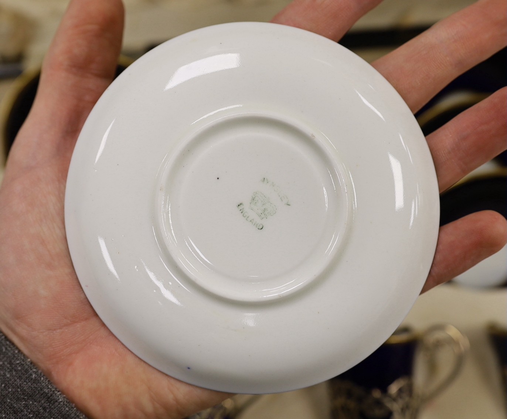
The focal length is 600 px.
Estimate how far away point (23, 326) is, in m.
0.219
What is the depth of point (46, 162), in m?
0.226
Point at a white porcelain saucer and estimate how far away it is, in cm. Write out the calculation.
Position in the image: (250, 208)
Endpoints: (75, 150), (428, 267)
Size in pixels = √((428 - 75)² + (267 - 150)²) = 372 px
True size ≈ 11.7 cm
Depth = focal length × true size / size in pixels = 600 × 11.7 / 372 = 18.9 cm
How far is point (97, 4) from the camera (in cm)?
22.1
